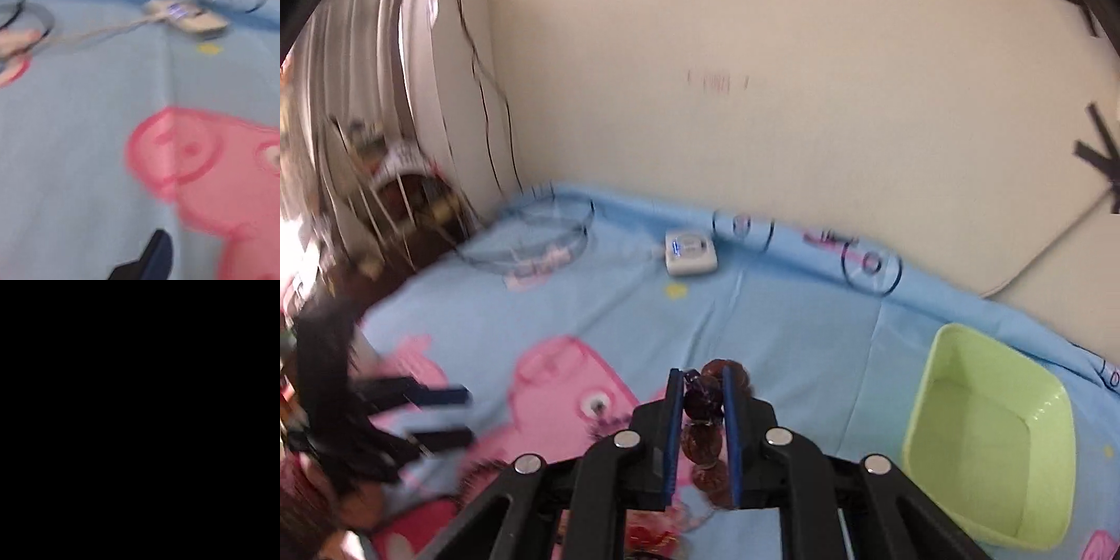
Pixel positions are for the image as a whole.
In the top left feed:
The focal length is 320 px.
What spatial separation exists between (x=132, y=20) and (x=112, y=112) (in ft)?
0.517

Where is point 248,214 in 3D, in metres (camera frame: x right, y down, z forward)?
(0.060, 0.042, 0.166)

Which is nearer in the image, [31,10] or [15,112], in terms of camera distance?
[15,112]

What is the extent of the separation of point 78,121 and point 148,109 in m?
0.051

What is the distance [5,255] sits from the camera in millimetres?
138

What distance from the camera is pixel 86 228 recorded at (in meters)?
0.153

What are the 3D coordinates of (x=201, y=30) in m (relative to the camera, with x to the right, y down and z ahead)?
(0.060, -0.117, 0.318)

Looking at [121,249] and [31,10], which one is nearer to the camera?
[121,249]

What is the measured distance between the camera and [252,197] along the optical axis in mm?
174

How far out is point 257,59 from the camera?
1.000 ft

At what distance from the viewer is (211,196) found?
17.4 centimetres

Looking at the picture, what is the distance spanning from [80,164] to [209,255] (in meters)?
0.089

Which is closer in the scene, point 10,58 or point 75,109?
point 75,109

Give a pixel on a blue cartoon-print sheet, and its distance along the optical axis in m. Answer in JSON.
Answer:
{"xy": [41, 156], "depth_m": 0.185}

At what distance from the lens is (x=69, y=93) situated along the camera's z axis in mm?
231

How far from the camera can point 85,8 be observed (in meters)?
0.345

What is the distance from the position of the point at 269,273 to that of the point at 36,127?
16.5cm

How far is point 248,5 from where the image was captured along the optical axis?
0.360 meters
